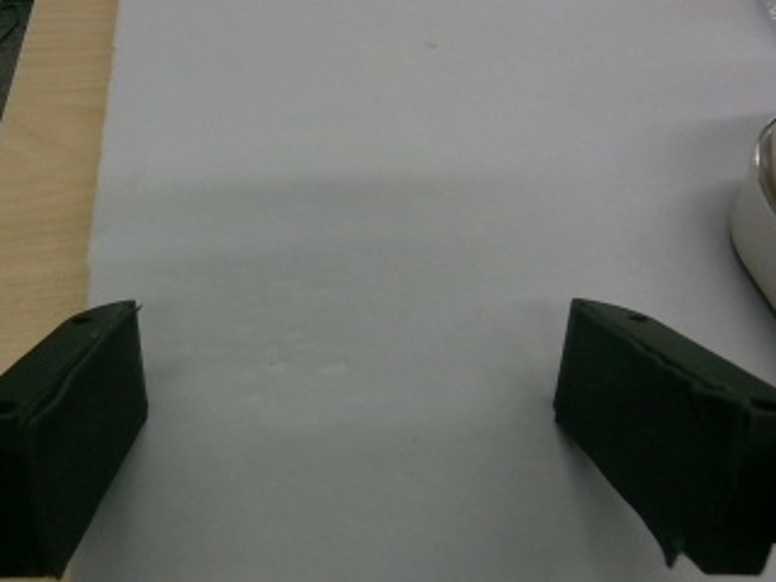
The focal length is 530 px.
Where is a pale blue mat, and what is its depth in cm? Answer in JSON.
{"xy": [379, 183], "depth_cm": 13.0}
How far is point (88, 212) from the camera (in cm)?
14.8
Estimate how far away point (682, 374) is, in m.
0.07
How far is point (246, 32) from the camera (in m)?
0.16
